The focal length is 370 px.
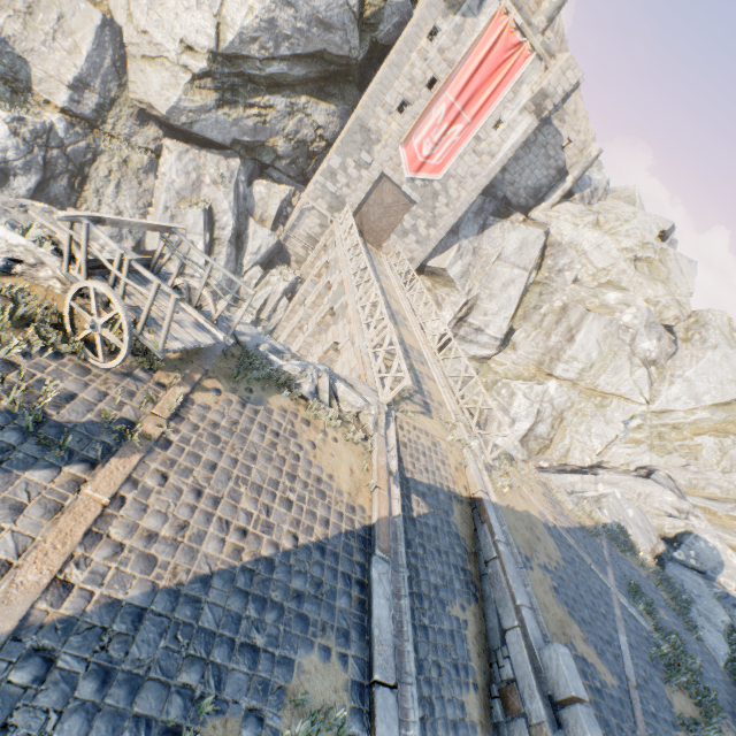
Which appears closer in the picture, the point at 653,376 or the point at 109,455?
the point at 109,455

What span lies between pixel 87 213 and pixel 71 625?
15.5ft

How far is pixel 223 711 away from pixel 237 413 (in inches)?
154

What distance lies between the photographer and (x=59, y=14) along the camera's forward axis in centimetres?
1728

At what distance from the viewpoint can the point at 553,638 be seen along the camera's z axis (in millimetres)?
7609

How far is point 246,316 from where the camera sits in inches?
912

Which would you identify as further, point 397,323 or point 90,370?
point 397,323

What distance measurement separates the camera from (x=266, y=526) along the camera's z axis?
17.1 feet

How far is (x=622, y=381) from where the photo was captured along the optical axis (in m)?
23.7

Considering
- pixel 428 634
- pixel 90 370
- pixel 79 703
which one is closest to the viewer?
pixel 79 703

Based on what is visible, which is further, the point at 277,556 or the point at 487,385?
the point at 487,385

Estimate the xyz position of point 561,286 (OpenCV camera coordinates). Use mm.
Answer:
(14637, -6124, 27797)

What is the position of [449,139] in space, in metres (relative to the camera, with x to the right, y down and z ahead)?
(4.88, -13.74, 22.16)

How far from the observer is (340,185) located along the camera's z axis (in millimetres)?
22984

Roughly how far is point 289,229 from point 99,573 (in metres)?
23.4

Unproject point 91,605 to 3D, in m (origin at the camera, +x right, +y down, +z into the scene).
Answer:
(-2.61, 2.24, 3.47)

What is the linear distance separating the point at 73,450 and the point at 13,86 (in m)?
22.5

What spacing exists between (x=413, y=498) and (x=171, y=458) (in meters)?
5.45

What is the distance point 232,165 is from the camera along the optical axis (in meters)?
21.6

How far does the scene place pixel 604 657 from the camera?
831 centimetres

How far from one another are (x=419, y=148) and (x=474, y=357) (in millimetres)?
14361

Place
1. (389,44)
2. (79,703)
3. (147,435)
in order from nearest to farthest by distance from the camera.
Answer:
(79,703) → (147,435) → (389,44)

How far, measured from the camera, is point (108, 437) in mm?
4684
